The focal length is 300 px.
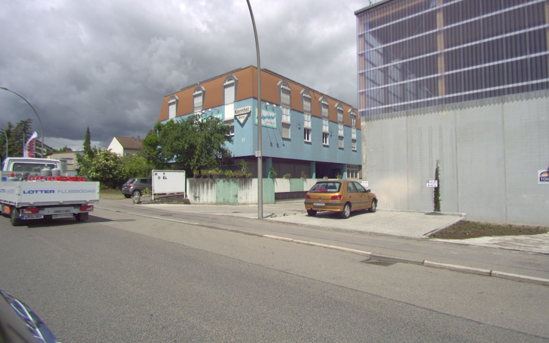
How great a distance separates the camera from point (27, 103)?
100ft

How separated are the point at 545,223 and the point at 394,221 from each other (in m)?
8.45

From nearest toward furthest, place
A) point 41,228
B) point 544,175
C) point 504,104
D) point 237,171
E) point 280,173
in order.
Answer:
point 41,228
point 544,175
point 504,104
point 237,171
point 280,173

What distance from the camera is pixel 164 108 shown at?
35179 millimetres

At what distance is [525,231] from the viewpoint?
1233 cm

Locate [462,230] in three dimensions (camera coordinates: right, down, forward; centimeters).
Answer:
(572, 176, 931)

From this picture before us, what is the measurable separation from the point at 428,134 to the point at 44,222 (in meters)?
17.4

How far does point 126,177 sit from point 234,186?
589 inches

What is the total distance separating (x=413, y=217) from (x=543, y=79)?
915 cm

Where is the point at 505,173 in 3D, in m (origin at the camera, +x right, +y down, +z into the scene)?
(10.95, 0.10, 14.51)

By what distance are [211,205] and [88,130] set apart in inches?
2115

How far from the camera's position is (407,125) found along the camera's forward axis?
1732 centimetres

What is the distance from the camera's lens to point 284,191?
28.4m

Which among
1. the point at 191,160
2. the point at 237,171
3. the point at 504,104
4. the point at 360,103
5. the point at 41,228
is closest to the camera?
the point at 41,228

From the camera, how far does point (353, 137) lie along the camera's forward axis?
133ft

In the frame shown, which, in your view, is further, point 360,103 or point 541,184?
point 360,103

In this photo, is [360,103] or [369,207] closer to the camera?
[369,207]

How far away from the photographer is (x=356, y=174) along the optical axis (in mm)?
42209

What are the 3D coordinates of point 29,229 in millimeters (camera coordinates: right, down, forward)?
(-7242, 1674, 8847)

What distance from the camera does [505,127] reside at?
572 inches

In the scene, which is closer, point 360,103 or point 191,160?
point 360,103

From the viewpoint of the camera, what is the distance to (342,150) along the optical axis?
124 ft

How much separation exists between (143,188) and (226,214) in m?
11.4
